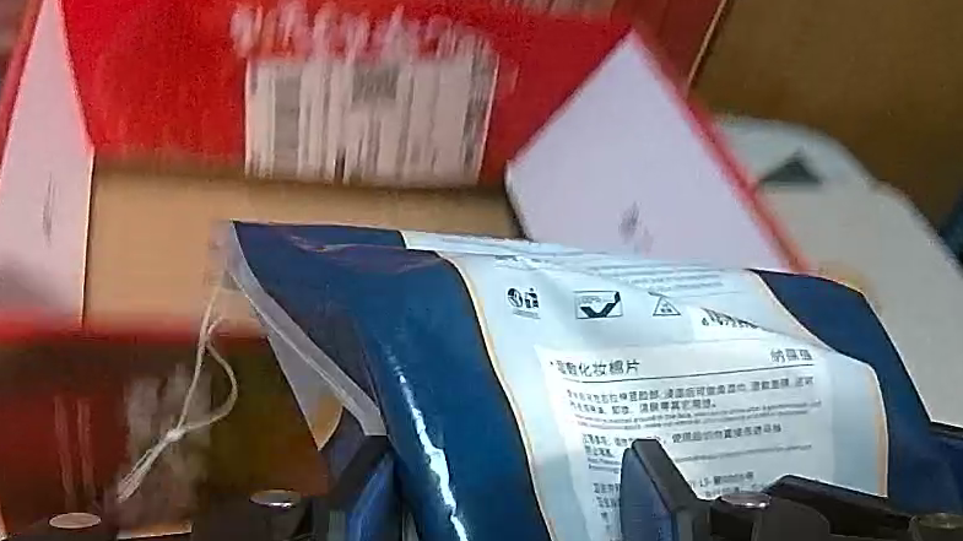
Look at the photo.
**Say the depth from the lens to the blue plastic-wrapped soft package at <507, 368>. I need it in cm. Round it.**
Close to 16 centimeters.

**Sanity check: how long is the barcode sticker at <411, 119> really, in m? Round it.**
0.13 meters.

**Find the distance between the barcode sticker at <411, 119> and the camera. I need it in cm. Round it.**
48 centimeters.

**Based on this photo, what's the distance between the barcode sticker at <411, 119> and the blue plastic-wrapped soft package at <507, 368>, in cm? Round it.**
roughly 33 centimeters

